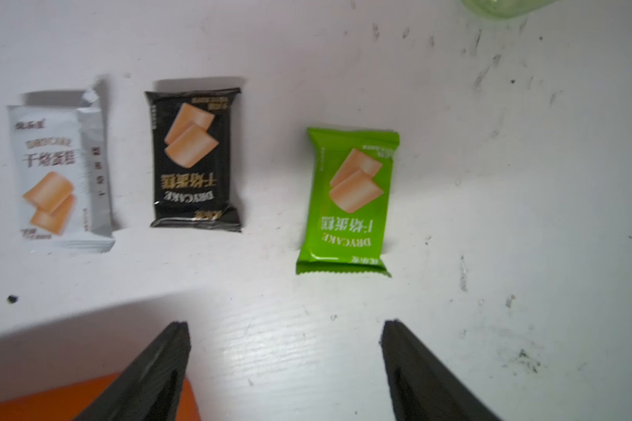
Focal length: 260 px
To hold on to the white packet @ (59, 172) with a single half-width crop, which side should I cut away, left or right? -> Right.
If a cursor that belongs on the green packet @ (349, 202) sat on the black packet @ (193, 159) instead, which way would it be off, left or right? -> Left.
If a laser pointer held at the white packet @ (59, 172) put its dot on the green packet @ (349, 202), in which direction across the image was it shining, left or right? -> Right.
